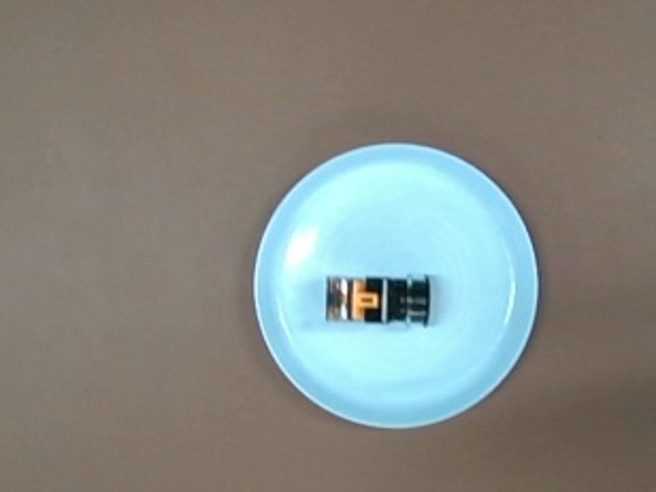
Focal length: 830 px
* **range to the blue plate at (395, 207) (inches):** 21.7
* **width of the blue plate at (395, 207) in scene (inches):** 7.4
